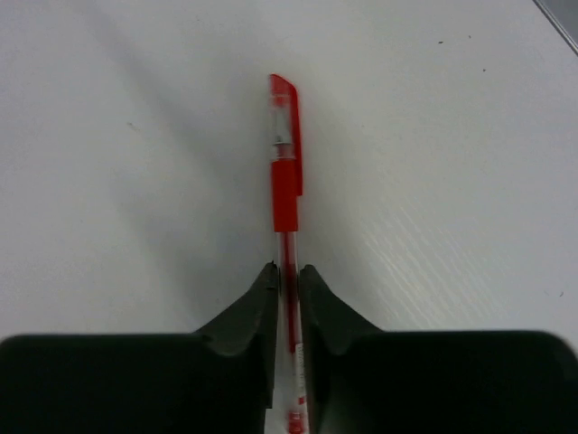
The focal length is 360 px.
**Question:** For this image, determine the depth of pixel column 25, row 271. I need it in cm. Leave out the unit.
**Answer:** 14.8

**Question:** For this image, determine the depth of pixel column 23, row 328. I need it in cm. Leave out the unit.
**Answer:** 14.8

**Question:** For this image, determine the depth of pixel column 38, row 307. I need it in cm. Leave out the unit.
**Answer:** 14.8

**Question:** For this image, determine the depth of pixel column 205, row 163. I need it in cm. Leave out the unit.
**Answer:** 15.2

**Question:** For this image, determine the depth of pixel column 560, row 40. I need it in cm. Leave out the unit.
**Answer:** 16.0

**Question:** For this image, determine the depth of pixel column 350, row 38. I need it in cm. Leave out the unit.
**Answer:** 15.6

